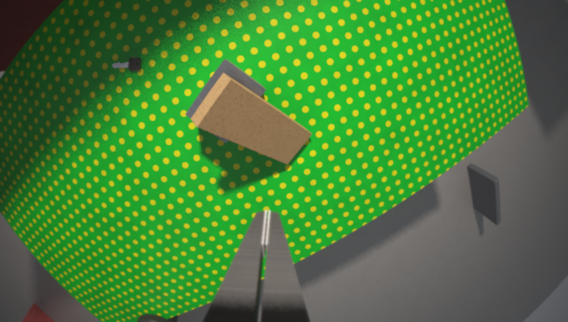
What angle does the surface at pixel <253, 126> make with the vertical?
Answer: 51 degrees.
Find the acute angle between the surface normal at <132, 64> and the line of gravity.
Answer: 0 degrees.
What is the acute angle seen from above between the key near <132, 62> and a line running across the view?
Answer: 6 degrees.
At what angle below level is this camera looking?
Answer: 69 degrees.
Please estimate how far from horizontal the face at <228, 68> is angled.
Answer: 0 degrees.
